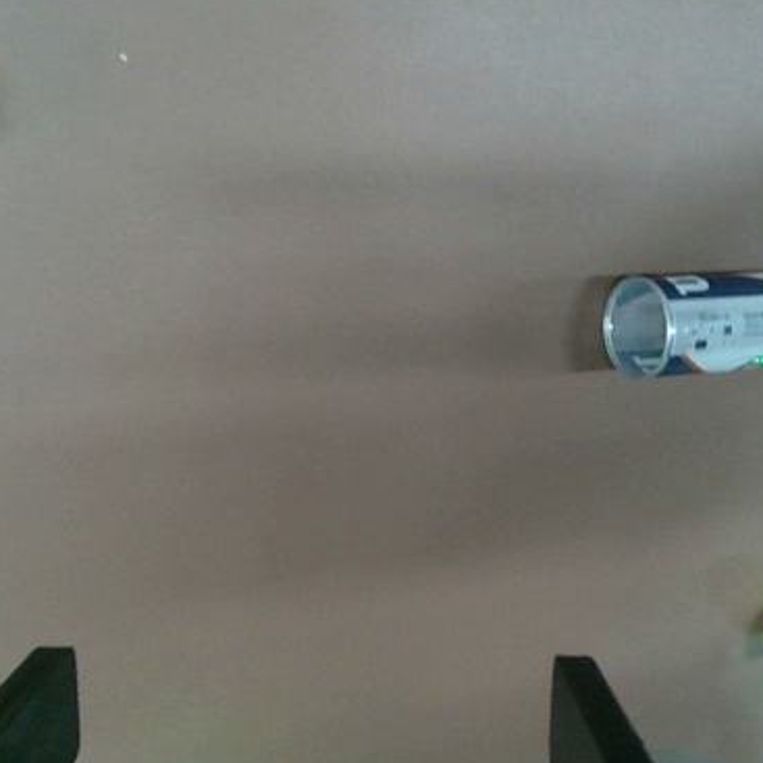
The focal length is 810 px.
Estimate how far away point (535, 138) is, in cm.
55.7
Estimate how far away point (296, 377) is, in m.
0.560
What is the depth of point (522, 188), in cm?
56.5
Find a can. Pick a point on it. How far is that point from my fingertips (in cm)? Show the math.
Where the fingertips would meet: at (315, 700), depth ≈ 16.4 cm
Can: at (699, 323), depth ≈ 56.5 cm
Ahead = object depth - fingertip depth = 56.5 - 16.4 = 40.1 cm
Right of the fingertips ≈ 24.5 cm
Down from the fingertips ≈ -11.3 cm
Distance = √(ahead² + right² + down²) = √(40.1² + 24.5² + (-11.3)²) = 48.3 cm
